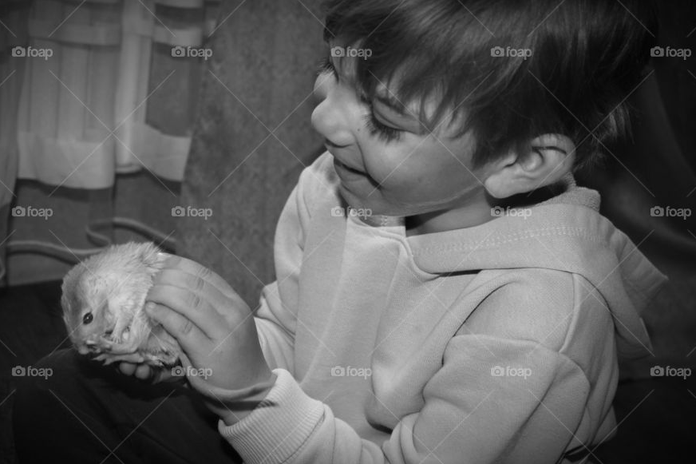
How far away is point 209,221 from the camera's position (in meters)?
1.21

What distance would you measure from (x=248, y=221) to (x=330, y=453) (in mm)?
615

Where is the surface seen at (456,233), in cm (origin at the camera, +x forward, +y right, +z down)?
(70, 11, 0)

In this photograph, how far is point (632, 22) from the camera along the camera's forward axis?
23.8 inches

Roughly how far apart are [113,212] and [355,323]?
2.72 feet

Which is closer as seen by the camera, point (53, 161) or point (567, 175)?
point (567, 175)

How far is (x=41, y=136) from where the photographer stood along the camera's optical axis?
1.27 metres

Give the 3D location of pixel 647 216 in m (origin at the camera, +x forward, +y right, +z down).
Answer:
(1.33, 0.57, -0.03)

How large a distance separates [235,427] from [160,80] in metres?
0.83

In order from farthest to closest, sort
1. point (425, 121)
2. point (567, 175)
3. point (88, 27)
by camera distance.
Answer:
1. point (88, 27)
2. point (567, 175)
3. point (425, 121)

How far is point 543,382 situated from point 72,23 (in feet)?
3.30

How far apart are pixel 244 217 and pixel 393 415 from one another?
580 mm

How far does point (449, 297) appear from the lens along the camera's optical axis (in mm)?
703

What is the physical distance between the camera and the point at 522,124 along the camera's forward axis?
0.63m

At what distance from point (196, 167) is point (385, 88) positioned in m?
0.64

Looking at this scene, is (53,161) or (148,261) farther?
(53,161)

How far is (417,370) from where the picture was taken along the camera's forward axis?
2.25ft

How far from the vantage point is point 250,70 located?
1108 mm

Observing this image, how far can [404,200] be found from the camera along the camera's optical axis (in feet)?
2.19

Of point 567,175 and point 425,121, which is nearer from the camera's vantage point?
point 425,121

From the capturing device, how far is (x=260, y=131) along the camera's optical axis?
1.16 metres

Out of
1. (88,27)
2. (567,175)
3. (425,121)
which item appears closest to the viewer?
(425,121)

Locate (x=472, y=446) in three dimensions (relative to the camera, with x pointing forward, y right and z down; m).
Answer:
(0.62, 0.11, 0.19)
